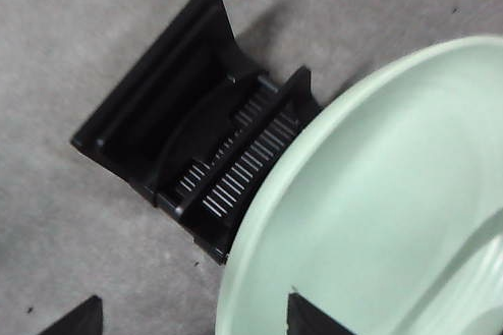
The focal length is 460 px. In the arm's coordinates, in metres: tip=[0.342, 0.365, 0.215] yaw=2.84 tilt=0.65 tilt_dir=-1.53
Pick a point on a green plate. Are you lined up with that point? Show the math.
Green plate: pixel (367, 233)
Going straight down, the gripper lands at: (217, 310)
Error right in the picture ≈ 0.056 m
Error up in the picture ≈ 0.034 m
Picture right, in the arm's axes = (cos(yaw), sin(yaw)) = (cos(2.84), sin(2.84)) = (-0.955, 0.297)
Picture up, in the arm's axes = (-sin(yaw), cos(yaw)) = (-0.297, -0.955)
Move = error right · picture right + error up · picture up = 0.056 · (-0.955, 0.297) + 0.034 · (-0.297, -0.955) = (-0.064, -0.016) m
New position = tip + move = (0.342, 0.365) + (-0.064, -0.016) = (0.278, 0.349) m
Distance to move = √((-0.064)² + (-0.016)²) = 0.066 m
Lined up (within 0.02 m)? 0.066 ≥ 0.02, so no
